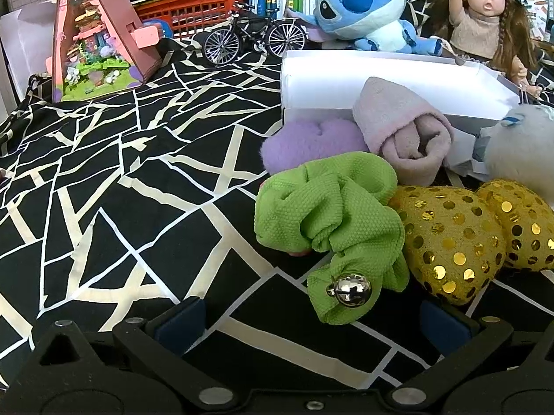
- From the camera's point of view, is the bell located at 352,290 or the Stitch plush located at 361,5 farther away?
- the Stitch plush
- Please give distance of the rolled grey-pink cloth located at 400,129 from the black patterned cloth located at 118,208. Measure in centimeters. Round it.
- about 20 centimeters
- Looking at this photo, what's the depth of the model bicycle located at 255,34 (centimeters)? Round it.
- about 49 centimeters
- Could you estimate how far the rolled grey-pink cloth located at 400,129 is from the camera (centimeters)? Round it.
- about 19 centimeters
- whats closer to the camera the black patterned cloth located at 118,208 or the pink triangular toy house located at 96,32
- the black patterned cloth
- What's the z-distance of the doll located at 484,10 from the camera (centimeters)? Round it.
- about 40 centimeters
